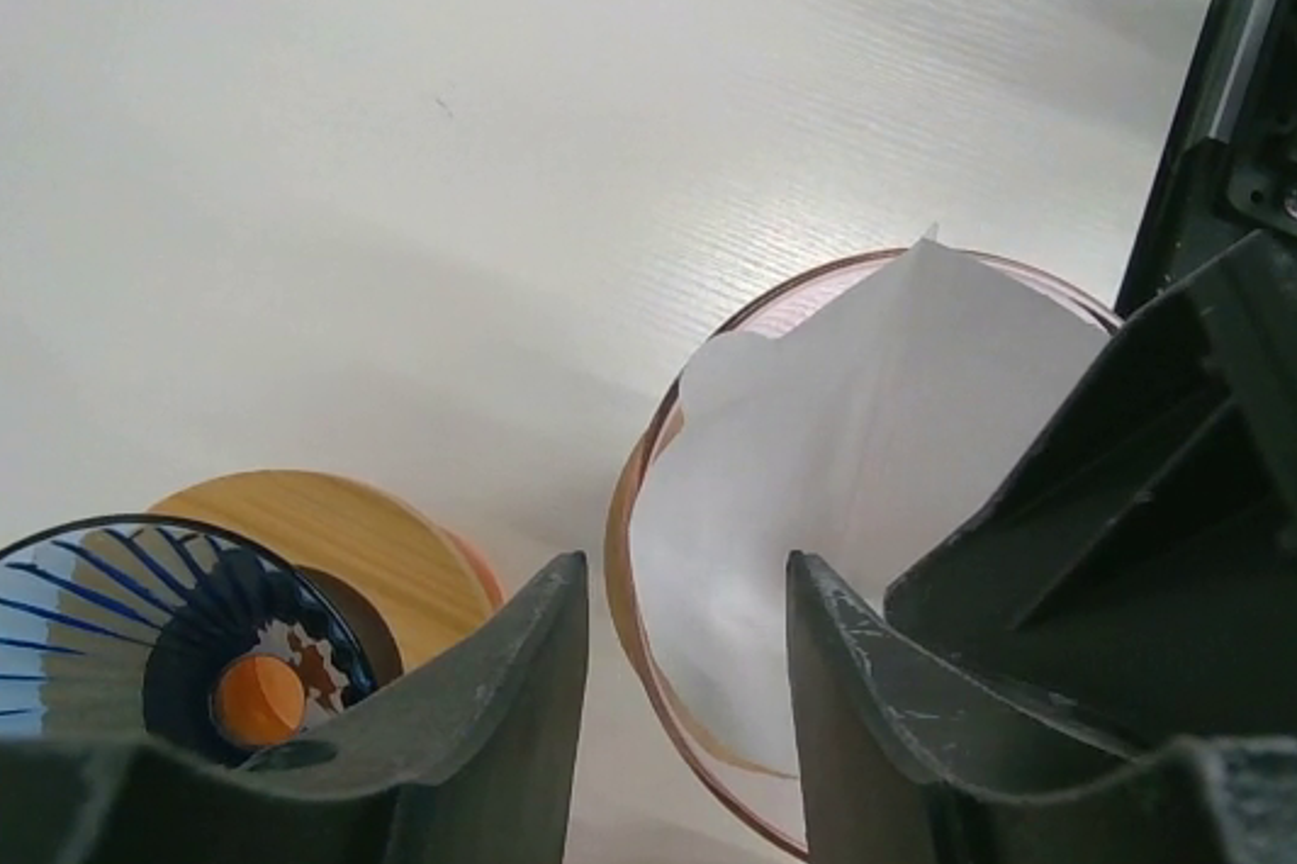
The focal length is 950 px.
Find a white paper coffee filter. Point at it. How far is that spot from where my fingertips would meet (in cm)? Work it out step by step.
Where the fingertips would meet: pixel (685, 573), depth ≈ 14.9 cm
White paper coffee filter: pixel (848, 439), depth ≈ 18.1 cm
Forward = object depth − fingertip depth = 18.1 − 14.9 = 3.2 cm
Right of the fingertips ≈ 3.0 cm
Down from the fingertips ≈ -2.2 cm
Straight-line distance = √(forward² + right² + down²) = √(3.2² + 3.0² + (-2.2)²) = 4.9 cm
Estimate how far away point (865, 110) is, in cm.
42.7
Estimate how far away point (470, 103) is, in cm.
40.9
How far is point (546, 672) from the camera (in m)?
0.108
